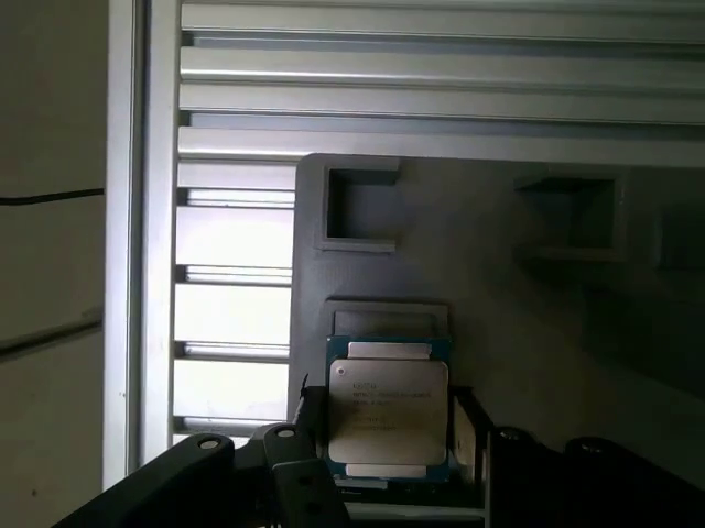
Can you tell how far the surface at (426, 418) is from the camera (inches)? 6 inches.
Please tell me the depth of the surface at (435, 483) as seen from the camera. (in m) 0.16 meters.
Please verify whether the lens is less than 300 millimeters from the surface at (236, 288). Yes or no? Yes.
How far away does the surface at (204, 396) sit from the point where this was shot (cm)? 23 centimeters.
